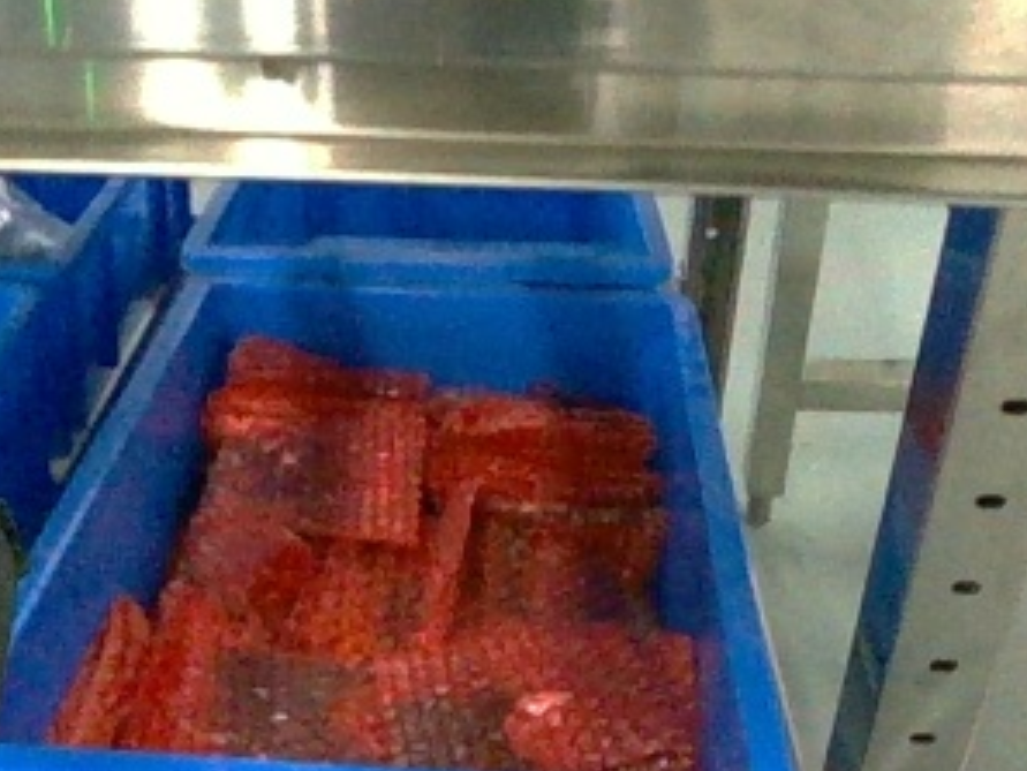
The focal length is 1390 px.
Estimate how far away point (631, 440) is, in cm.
88.9
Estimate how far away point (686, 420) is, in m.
0.814
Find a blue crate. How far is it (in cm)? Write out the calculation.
Pixel: (423, 254)
Endpoints: (195, 230), (665, 238)
Size in pixels = √((665 - 195)² + (238 - 230)²) = 470 px
Actual size ≈ 34.5 cm
Distance from the camera = focal length × actual size / size in pixels = 1390 × 34.5 / 470 = 102.0 cm
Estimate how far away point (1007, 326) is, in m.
0.515
